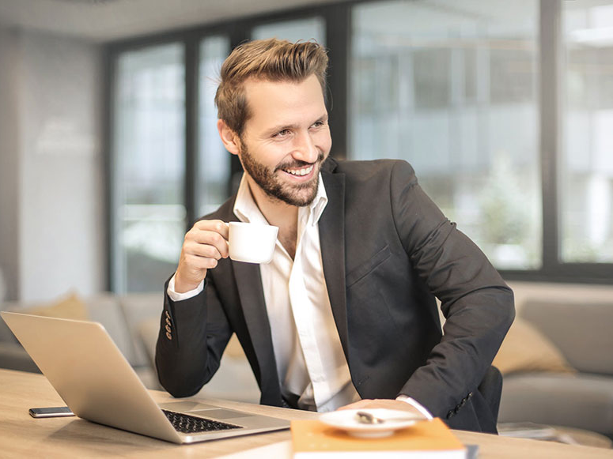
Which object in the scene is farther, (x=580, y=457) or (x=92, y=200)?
(x=92, y=200)

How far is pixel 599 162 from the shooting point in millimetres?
4168

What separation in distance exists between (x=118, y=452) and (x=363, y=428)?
1.26 ft

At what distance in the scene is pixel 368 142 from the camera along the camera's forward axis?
16.7 feet

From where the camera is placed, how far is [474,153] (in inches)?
182

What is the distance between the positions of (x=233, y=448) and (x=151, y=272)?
450 cm

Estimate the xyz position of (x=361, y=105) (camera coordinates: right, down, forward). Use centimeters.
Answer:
(37, -84, 510)

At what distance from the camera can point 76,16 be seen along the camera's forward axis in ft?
14.7

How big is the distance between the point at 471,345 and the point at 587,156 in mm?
3174

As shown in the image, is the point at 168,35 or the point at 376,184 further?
the point at 168,35

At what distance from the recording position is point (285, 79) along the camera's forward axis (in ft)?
5.31

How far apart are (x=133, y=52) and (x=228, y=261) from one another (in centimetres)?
367

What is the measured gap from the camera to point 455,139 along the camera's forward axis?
469cm

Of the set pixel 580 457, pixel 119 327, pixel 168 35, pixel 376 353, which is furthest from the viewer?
pixel 168 35

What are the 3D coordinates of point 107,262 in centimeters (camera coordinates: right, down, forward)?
(-131, 22, 497)

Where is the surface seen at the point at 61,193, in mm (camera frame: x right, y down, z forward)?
(-1443, -209, 4442)

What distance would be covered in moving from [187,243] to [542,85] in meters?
3.36

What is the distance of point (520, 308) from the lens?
389cm

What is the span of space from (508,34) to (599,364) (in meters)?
1.99

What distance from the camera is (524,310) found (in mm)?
3858

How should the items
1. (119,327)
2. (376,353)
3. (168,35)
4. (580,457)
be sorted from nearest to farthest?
(580,457) → (376,353) → (119,327) → (168,35)

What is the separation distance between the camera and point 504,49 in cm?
446

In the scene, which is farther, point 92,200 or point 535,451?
point 92,200
